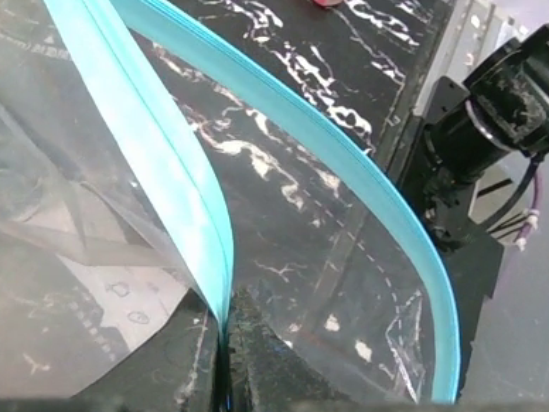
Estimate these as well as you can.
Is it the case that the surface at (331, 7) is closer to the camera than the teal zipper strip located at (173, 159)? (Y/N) N
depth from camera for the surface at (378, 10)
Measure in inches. 25.8 inches
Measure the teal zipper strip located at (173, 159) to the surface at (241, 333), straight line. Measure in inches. 1.4 inches
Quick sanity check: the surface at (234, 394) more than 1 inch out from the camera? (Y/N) Y
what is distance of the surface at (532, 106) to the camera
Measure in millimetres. 465 millimetres
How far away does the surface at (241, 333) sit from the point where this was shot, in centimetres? 10.7 centimetres
